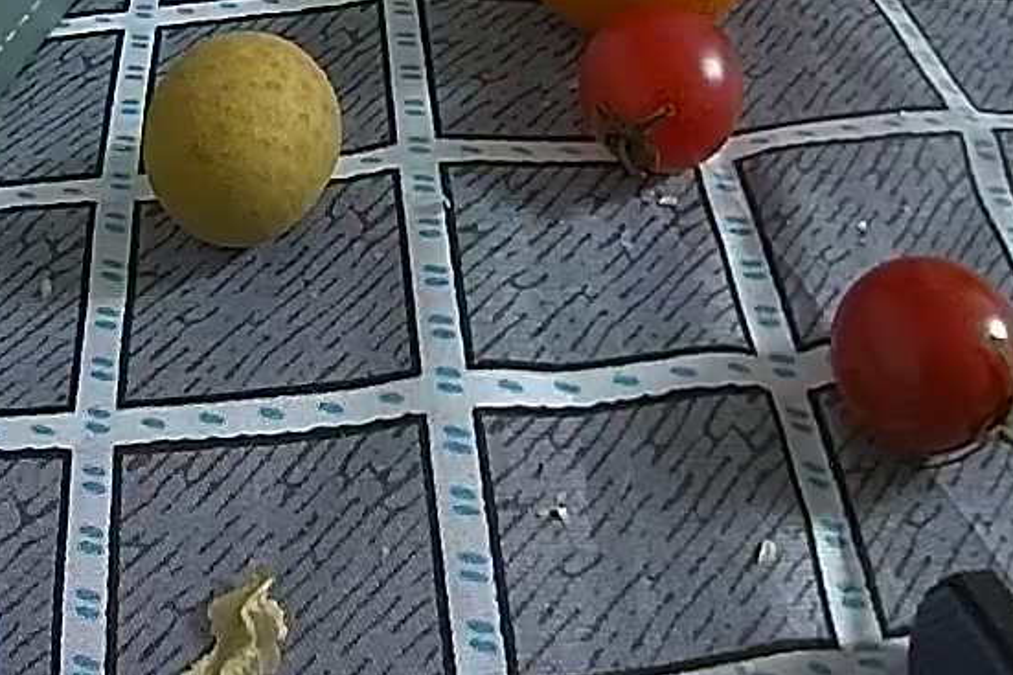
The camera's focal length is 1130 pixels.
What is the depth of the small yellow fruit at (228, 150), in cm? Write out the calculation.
Physical span ≈ 2.7 cm
Edge pixels: (169, 210), (315, 63)
Span in the image = √((315 - 169)² + (210 - 63)²) = 207 px
Distance = focal length × physical span / span in the image = 1130 × 2.7 / 207 = 14.7 cm
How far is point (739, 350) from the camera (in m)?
0.14
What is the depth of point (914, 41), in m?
0.19
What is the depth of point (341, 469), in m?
0.13
